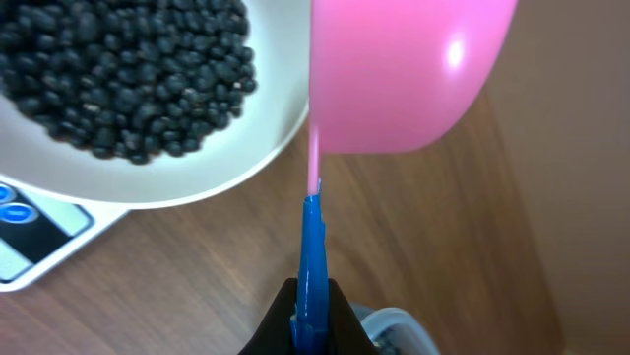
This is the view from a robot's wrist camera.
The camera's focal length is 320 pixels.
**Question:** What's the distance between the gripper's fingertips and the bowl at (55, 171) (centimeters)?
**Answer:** 11.3 centimeters

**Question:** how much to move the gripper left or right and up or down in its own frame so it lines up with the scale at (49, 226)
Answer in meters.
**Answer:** 0.147 meters left, then 0.028 meters down

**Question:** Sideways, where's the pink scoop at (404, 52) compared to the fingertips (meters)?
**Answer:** 0.023 meters right

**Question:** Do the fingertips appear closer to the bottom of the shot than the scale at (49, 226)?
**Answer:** yes

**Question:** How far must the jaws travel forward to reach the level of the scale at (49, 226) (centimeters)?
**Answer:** 7.7 centimeters

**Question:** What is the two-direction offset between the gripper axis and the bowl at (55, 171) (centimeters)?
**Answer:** 10.3 centimeters left, then 2.1 centimeters up

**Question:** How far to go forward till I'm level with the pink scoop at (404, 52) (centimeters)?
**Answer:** 1.3 centimeters

